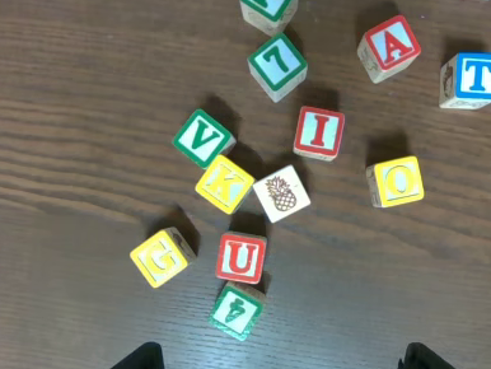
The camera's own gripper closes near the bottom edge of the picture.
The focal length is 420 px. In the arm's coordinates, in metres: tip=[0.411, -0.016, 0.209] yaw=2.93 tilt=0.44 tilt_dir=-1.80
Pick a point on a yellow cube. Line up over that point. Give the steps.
Yellow cube: pixel (164, 253)
Spot straight below the gripper: (275, 260)
Gap right in the picture ≈ -0.075 m
Gap up in the picture ≈ 0.007 m
Picture right, in the arm's axes = (cos(yaw), sin(yaw)) = (cos(2.93), sin(2.93)) = (-0.978, 0.210)
Picture up, in the arm's axes = (-sin(yaw), cos(yaw)) = (-0.210, -0.978)
Move = gap right * picture right + gap up * picture up = -0.075 * (-0.978, 0.210) + 0.007 * (-0.210, -0.978) = (0.072, -0.023) m
Goal = tip + move = (0.411, -0.016) + (0.072, -0.023) = (0.483, -0.039) m
Length of the move = sqrt(0.072^2 + (-0.023)^2) = 0.076 m
Lined up before moving (within 0.02 m)? 0.076 >= 0.02, so no
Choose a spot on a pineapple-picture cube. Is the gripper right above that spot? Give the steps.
Pineapple-picture cube: pixel (280, 190)
Spot straight below the gripper: (275, 260)
Gap right in the picture ≈ 0.003 m
Gap up in the picture ≈ 0.051 m
Picture right, in the arm's axes = (cos(yaw), sin(yaw)) = (cos(2.93), sin(2.93)) = (-0.978, 0.210)
Picture up, in the arm's axes = (-sin(yaw), cos(yaw)) = (-0.210, -0.978)
Move = gap right * picture right + gap up * picture up = 0.003 * (-0.978, 0.210) + 0.051 * (-0.210, -0.978) = (-0.014, -0.049) m
Goal = tip + move = (0.411, -0.016) + (-0.014, -0.049) = (0.397, -0.065) m
Length of the move = sqrt((-0.014)^2 + (-0.049)^2) = 0.051 m
Lined up (within 0.02 m)? 0.051 >= 0.02, so no
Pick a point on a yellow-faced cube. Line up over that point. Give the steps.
Yellow-faced cube: pixel (393, 176)
Spot straight below the gripper: (275, 260)
Gap right in the picture ≈ 0.079 m
Gap up in the picture ≈ 0.061 m
Picture right, in the arm's axes = (cos(yaw), sin(yaw)) = (cos(2.93), sin(2.93)) = (-0.978, 0.210)
Picture up, in the arm's axes = (-sin(yaw), cos(yaw)) = (-0.210, -0.978)
Move = gap right * picture right + gap up * picture up = 0.079 * (-0.978, 0.210) + 0.061 * (-0.210, -0.978) = (-0.090, -0.043) m
Goal = tip + move = (0.411, -0.016) + (-0.090, -0.043) = (0.321, -0.059) m
Length of the move = sqrt((-0.090)^2 + (-0.043)^2) = 0.100 m
Lined up before moving (within 0.02 m)? 0.100 >= 0.02, so no
